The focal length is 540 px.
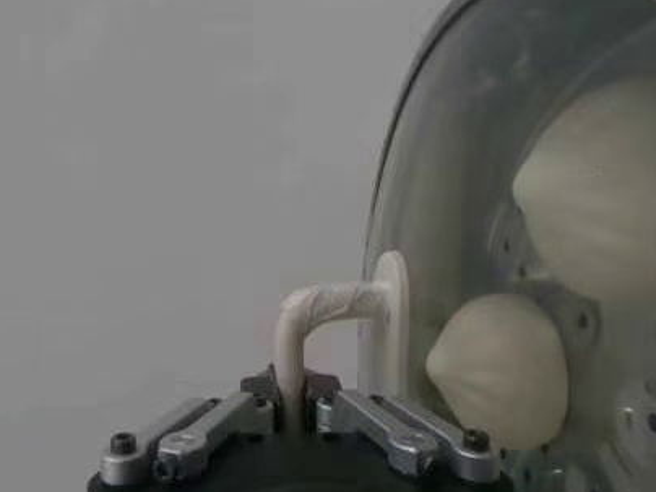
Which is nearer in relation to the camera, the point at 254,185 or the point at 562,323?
the point at 562,323

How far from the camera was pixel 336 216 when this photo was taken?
1.694ft

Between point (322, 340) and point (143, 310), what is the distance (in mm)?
169

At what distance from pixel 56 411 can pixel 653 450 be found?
43.9 centimetres

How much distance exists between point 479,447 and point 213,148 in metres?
0.397

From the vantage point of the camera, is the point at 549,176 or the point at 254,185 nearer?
the point at 549,176

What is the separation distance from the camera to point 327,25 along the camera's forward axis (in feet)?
1.729

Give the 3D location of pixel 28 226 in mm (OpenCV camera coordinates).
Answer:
(-272, -18, 455)

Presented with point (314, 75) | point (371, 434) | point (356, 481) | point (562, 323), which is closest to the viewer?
point (356, 481)

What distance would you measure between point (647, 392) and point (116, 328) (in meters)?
0.401

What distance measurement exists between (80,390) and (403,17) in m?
0.467

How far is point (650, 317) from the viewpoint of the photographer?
0.659 ft

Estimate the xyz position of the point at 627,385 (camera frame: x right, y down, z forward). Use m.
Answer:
(0.109, 0.051, 0.210)

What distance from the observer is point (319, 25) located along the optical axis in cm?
52.5

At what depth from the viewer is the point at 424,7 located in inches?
21.58

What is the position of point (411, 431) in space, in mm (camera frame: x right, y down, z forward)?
(25, 58, 170)

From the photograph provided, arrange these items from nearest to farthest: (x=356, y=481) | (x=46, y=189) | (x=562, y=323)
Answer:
(x=356, y=481) → (x=562, y=323) → (x=46, y=189)

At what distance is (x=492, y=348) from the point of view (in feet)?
0.863

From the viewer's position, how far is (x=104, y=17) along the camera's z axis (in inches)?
19.02

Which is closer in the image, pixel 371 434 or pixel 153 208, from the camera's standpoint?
pixel 371 434

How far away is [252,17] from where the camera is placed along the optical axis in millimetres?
513

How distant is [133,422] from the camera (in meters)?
0.459

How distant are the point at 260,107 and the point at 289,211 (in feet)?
0.336
